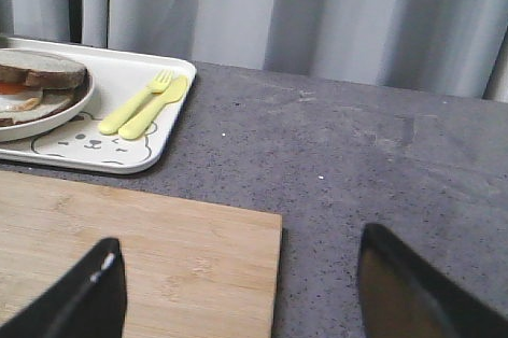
What distance lies between the round white plate at (19, 132) and the tips of the gripper?

Distance is 44.5 cm.

Left/right offset of the white tray at (74, 145) with respect to the end effector?

16.4 cm to the left.

How far forward is the white tray at (74, 145), measured from the fingertips along where the gripper points?

38.1 cm in the pointing direction.

